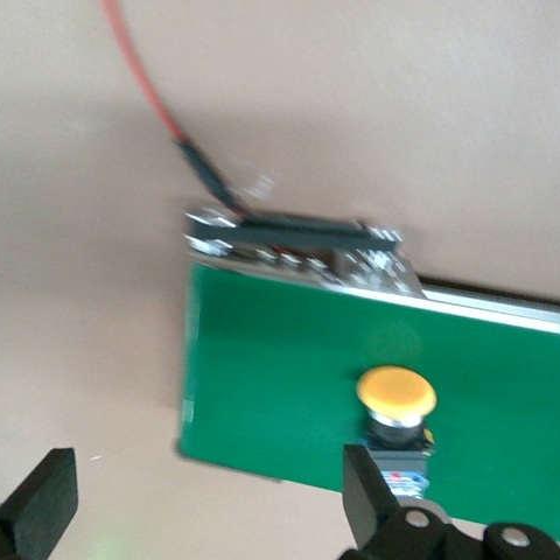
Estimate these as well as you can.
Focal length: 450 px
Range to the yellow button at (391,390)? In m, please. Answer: 0.257 metres
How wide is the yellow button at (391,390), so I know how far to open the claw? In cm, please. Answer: 2.9 centimetres
